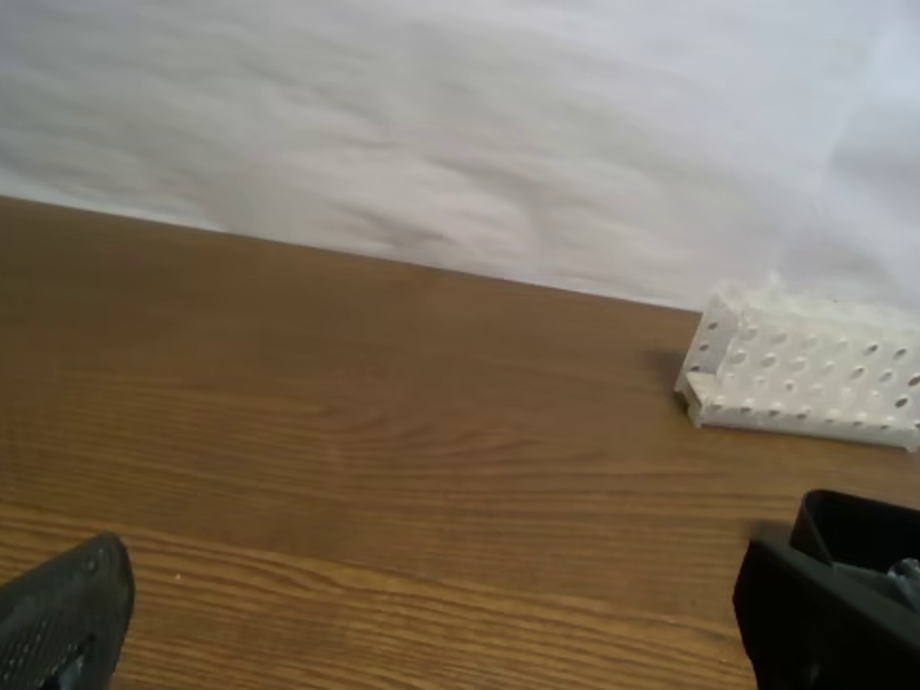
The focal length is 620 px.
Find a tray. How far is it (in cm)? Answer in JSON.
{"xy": [874, 547], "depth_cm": 34.1}
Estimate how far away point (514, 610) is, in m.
0.30
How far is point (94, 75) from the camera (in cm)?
57.9
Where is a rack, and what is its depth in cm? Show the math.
Pixel: (827, 365)
Endpoints: (819, 436), (835, 301)
Size in pixels = √((835 − 819)² + (436 − 301)²) = 136 px
Physical size ≈ 10.2 cm
Depth = focal length × physical size / size in pixels = 620 × 10.2 / 136 = 46.5 cm
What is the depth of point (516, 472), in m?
0.39
